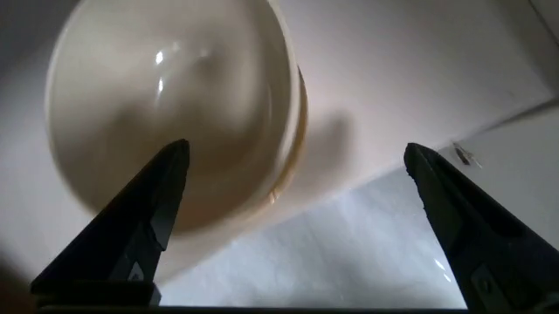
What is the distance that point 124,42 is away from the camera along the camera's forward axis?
6.39 inches

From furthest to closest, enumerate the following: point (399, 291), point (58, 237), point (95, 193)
point (399, 291) → point (58, 237) → point (95, 193)

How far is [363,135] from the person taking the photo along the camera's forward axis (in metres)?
0.177

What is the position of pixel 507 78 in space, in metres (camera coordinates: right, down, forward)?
(0.125, -0.043, 0.154)

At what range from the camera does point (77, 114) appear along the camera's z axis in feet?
0.527

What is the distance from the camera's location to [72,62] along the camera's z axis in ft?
0.501

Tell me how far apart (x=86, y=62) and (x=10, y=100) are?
18.0 cm

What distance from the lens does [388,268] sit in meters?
0.514

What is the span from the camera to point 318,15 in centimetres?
19.0

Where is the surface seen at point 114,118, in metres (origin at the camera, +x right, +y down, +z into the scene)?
(-0.101, -0.024, 0.174)

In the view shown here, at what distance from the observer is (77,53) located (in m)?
0.153

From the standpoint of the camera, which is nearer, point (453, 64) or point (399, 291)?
point (453, 64)

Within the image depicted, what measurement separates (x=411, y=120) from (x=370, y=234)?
40.3 cm

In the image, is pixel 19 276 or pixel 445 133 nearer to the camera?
pixel 445 133

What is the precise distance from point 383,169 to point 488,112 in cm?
6.4

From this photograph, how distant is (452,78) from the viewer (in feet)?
0.531

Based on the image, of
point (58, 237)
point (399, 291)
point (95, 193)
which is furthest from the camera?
point (399, 291)

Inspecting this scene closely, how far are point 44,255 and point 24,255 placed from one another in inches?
0.80

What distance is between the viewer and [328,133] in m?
0.183

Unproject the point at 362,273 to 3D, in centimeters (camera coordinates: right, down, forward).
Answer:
(15.7, 21.8, 52.6)

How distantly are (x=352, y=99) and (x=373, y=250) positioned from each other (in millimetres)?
421

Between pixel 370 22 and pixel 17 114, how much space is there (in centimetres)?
31.6

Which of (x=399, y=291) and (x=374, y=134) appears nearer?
(x=374, y=134)
